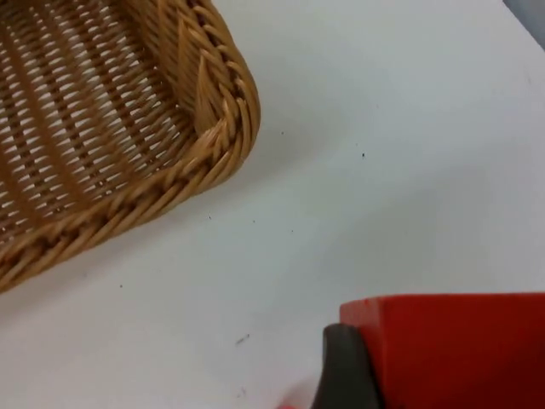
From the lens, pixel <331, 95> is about 44.9 centimetres away.
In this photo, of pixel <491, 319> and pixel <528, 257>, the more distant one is pixel <528, 257>.
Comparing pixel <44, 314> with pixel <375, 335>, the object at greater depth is pixel <44, 314>.
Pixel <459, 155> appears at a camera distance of 43.6 centimetres.
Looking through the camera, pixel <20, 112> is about 41.1 centimetres away.
